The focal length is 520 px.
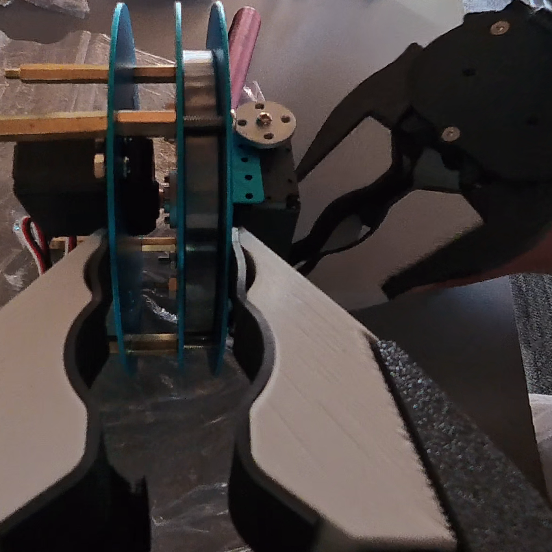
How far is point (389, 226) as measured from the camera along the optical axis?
0.678 feet

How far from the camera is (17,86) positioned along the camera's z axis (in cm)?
26.1

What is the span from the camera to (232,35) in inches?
13.97

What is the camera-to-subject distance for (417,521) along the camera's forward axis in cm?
6.9

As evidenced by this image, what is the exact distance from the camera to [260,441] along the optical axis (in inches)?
2.98

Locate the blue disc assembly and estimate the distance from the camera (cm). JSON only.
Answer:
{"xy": [206, 180], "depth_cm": 12.6}

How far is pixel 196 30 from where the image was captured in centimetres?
36.7

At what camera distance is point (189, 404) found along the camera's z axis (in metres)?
0.202

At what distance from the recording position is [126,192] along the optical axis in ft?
0.428

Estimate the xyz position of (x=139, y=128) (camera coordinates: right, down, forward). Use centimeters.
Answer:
(-3.6, -3.7, 12.5)
